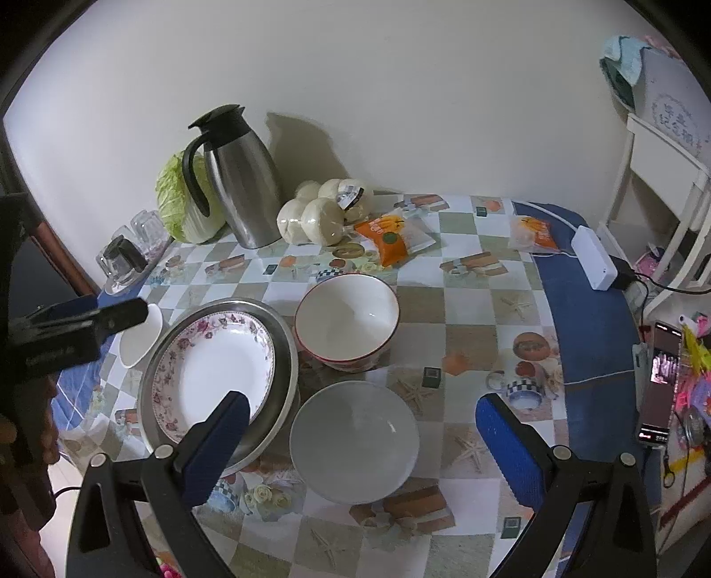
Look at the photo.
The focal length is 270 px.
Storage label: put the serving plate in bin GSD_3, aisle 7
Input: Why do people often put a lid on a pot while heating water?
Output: A lid keeps the heat in, so the water boils sooner.
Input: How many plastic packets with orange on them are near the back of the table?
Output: There are two packets with orange on them.
Input: How far is the plain white bowl seen at (x=354, y=439) from me, looking through this camera? I need it in centimeters. Reply in plain English.
Output: Estimated at 26.5 cm.
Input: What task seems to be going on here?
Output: Someone seems to be using grippers to handle or arrange dishes on a table.
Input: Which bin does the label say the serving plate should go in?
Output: Bin GSD_3
Input: How far from the camera would you say the red-rimmed bowl seen at (x=347, y=322) is? I need it in centimeters. Reply in plain English.
Output: It's 35.5 cm away.
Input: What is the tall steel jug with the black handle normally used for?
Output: Keeping drinks hot or cold
